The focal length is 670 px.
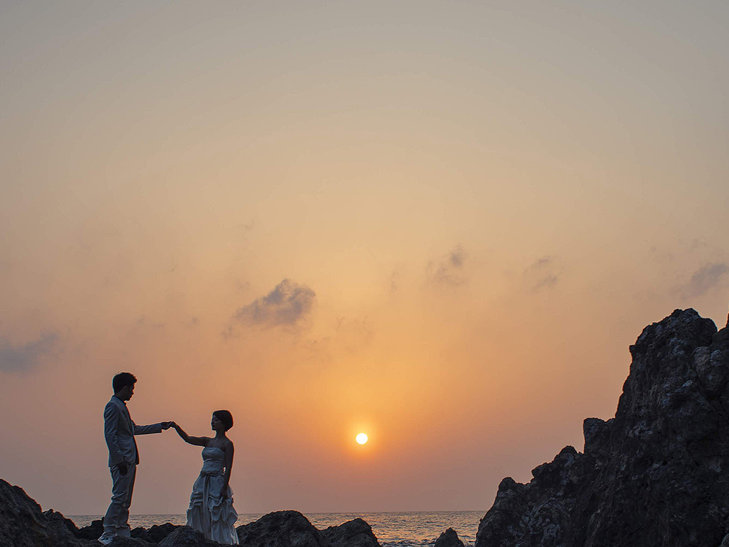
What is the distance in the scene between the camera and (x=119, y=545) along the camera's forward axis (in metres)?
7.89

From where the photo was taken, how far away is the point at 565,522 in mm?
10787

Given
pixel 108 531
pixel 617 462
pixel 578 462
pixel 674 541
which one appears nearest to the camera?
pixel 674 541

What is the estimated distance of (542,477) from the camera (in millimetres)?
13170

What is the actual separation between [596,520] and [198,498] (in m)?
7.12

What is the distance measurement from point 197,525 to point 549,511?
6.23m

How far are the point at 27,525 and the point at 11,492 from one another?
0.80 m

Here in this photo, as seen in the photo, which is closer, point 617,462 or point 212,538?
point 617,462

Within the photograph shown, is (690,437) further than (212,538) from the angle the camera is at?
No

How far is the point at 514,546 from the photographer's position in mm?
11533

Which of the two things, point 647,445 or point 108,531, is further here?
point 108,531

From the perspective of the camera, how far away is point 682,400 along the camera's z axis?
8527 millimetres

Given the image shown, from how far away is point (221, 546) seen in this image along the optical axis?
8.63m

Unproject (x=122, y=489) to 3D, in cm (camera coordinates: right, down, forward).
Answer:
(-391, 349, 1086)

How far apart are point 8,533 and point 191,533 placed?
3913 mm

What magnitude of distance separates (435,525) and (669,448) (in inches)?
2798

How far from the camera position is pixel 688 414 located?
8333mm

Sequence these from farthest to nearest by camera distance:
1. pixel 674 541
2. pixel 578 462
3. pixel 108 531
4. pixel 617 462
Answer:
pixel 578 462 → pixel 108 531 → pixel 617 462 → pixel 674 541

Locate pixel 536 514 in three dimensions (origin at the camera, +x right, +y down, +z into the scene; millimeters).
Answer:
(2864, 4001, 11200)

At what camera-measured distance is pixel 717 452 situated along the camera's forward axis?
7.95m

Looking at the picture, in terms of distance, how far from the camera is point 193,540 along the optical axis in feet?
27.2

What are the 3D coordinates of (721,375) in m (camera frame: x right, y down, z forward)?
(4.48, 1.28, 8.45)

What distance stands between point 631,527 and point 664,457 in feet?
3.09
